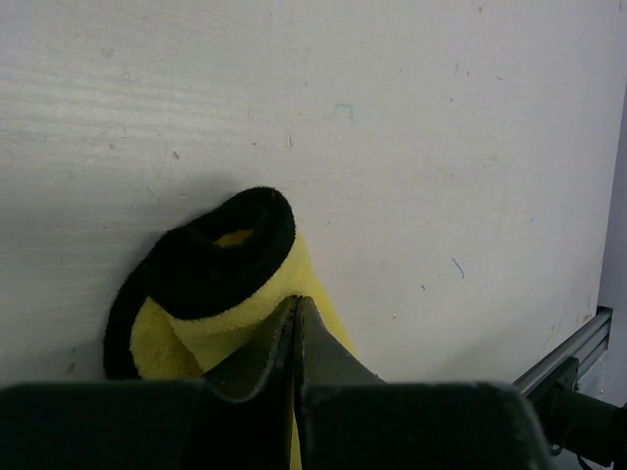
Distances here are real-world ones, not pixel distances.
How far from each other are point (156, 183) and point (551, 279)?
0.43 m

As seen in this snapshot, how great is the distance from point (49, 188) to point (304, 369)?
0.295 feet

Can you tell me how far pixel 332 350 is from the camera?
92 mm

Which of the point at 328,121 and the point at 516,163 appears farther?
the point at 516,163

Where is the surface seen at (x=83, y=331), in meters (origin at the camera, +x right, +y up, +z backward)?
(-0.074, -0.029, -0.119)

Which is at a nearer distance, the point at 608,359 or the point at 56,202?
the point at 56,202

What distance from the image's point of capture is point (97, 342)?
12.2 centimetres

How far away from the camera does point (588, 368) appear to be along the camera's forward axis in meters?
0.56

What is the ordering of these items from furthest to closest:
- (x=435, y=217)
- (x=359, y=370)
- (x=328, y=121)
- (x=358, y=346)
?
1. (x=435, y=217)
2. (x=358, y=346)
3. (x=328, y=121)
4. (x=359, y=370)

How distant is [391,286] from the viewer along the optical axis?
0.22m

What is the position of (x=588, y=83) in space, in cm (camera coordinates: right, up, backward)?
(30.0, 17.3, -42.2)

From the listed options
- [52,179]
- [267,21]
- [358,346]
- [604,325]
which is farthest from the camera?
[604,325]

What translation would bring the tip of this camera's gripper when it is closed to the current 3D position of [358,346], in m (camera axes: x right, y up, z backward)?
(0.029, -0.035, -0.062)

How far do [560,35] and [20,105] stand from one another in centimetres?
42.3

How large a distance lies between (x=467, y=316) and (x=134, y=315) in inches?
9.76

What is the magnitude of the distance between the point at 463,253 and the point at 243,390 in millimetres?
241

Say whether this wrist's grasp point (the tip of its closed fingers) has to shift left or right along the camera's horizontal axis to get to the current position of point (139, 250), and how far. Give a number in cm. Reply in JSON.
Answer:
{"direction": "left", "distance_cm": 5.2}

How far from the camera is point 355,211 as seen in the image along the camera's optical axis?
0.20 metres

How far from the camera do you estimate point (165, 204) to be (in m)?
0.13

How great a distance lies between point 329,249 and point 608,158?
0.53 metres

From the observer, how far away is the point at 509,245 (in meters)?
0.33

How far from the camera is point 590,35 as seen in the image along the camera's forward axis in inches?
15.96

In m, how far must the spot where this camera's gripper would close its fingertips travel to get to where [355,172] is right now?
0.08

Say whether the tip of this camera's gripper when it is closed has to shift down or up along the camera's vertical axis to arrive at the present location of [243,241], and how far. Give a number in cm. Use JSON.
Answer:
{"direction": "up", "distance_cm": 2.3}

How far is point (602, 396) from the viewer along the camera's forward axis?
647mm

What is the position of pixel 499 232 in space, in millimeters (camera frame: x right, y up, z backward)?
(147, 5, -312)

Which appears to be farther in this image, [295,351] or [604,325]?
[604,325]
